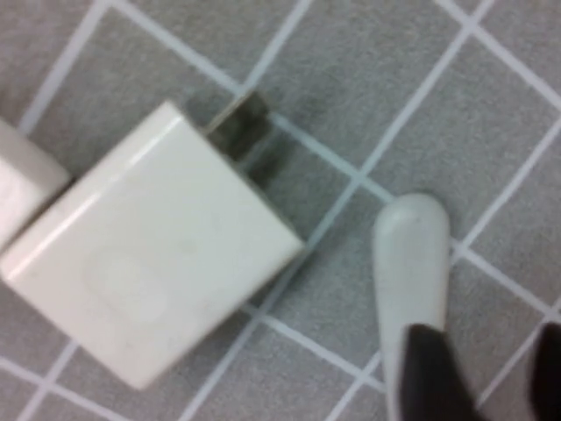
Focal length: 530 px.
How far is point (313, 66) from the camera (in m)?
0.141
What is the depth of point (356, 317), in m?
0.161
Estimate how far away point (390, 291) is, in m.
0.152
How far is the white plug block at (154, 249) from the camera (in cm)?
11.7
